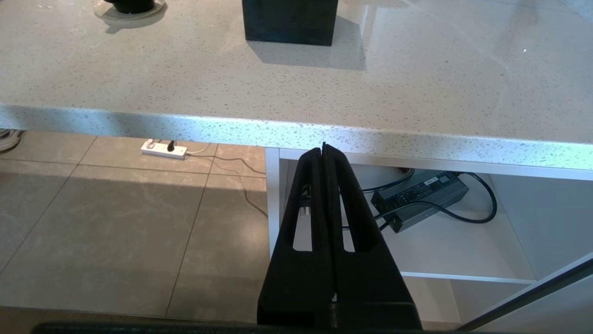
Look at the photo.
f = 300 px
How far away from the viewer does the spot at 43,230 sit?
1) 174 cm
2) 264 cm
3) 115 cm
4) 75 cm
3
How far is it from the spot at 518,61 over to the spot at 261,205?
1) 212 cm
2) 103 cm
2
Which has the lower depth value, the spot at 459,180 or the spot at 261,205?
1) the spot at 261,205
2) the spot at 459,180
2
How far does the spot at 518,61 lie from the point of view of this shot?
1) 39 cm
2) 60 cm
1
